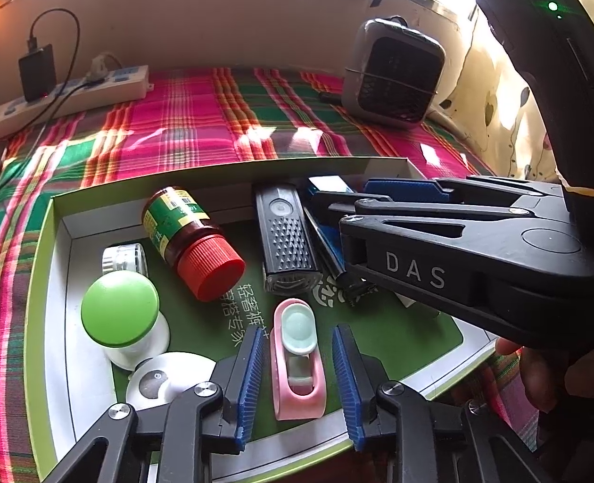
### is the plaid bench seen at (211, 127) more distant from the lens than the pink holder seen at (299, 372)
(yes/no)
Yes

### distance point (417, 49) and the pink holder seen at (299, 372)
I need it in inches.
That's roughly 13.7 in.

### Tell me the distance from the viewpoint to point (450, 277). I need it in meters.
About 0.066 m.

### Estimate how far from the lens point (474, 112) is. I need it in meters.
Approximately 0.477 m.

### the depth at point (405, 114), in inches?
Around 12.8 in.

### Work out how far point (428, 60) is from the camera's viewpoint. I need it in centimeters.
It's 27.3 cm away.

